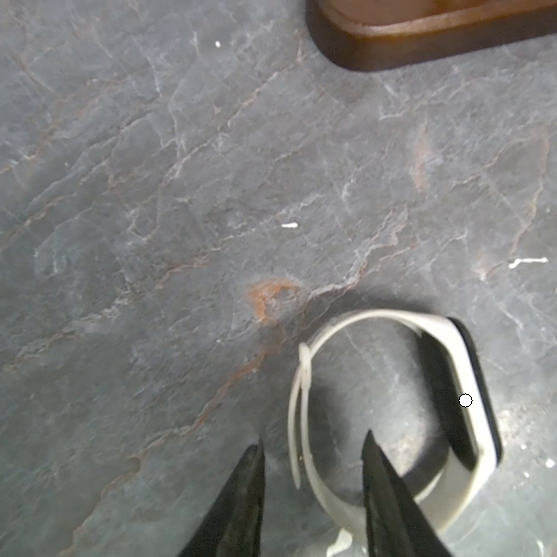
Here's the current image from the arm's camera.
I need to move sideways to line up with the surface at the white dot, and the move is 4.7 centimeters to the right.
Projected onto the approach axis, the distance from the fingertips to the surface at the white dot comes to 0.7 centimeters.
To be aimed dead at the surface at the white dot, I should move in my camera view up.
